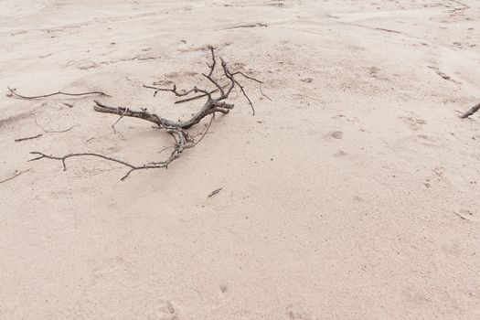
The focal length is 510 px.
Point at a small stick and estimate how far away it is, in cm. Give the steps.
Position in the image: (52, 94)
Edge pixels: (11, 93), (111, 96)
Size in the image = √((111 − 11)² + (96 − 93)²) = 100 px
Real size ≈ 65.3 cm
Distance from the camera = focal length × real size / size in the image = 510 × 65.3 / 100 = 333.0 cm
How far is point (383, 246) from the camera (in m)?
2.231
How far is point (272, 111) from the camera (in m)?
3.045
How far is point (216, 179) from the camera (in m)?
2.520
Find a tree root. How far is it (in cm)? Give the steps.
Position in the image: (168, 123)
Edge pixels: (29, 160), (256, 80)
Size in the image = √((256 − 29)² + (160 − 80)²) = 241 px
Real size ≈ 129.5 cm
Distance from the camera = focal length × real size / size in the image = 510 × 129.5 / 241 = 274.0 cm
